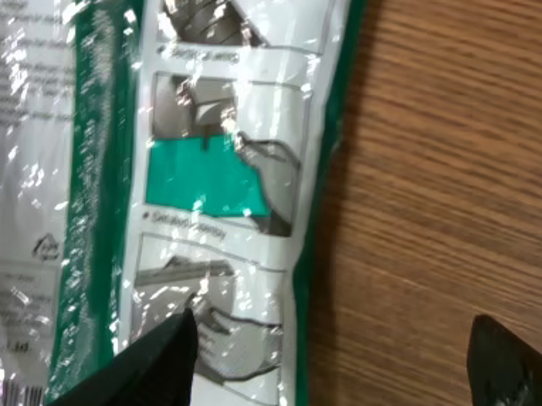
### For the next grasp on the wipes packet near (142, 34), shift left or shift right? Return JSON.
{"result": "left"}

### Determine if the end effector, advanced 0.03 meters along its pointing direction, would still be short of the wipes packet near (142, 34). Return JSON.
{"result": true}

